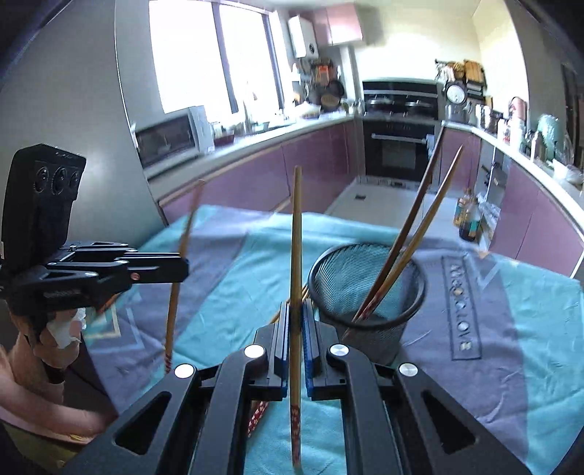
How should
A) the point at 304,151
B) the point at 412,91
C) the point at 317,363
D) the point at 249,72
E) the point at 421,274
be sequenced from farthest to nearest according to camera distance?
1. the point at 412,91
2. the point at 249,72
3. the point at 304,151
4. the point at 421,274
5. the point at 317,363

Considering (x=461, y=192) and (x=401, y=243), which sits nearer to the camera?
(x=401, y=243)

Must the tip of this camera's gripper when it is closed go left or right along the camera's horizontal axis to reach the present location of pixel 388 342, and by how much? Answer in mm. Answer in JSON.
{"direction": "right", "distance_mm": 69}

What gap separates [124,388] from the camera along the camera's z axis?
0.590 feet

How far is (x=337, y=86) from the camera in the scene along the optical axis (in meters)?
2.114

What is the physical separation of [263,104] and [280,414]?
2061mm

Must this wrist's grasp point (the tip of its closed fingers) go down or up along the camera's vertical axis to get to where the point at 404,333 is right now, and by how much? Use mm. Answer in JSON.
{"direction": "down", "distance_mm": 48}

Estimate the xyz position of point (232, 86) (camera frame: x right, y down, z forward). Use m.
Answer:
(-0.496, -1.357, 1.407)

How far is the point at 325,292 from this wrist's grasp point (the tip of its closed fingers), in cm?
6.7

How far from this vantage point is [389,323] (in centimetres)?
12.2

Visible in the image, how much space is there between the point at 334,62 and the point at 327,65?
11.1cm

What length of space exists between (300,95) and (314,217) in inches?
83.97

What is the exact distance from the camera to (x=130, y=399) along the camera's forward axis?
0.169 meters

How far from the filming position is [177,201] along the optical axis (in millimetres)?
657

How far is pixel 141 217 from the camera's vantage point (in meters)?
0.487

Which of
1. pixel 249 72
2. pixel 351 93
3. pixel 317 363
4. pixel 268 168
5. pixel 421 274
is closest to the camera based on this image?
pixel 317 363

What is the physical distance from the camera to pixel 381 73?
5.964 ft

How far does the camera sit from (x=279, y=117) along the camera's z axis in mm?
1855

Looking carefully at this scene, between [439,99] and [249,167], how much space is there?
2251 millimetres

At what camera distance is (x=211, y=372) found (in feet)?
0.236

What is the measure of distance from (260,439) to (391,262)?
188 mm

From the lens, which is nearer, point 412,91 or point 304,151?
point 304,151

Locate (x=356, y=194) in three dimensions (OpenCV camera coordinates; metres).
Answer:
(0.634, -0.582, 2.130)

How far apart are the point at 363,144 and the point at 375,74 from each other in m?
0.990

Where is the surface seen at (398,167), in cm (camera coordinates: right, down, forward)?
(109.3, -89.8, 203.9)

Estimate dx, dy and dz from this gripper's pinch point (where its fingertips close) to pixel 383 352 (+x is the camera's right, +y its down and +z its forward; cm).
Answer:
(7.0, 4.2, 2.6)
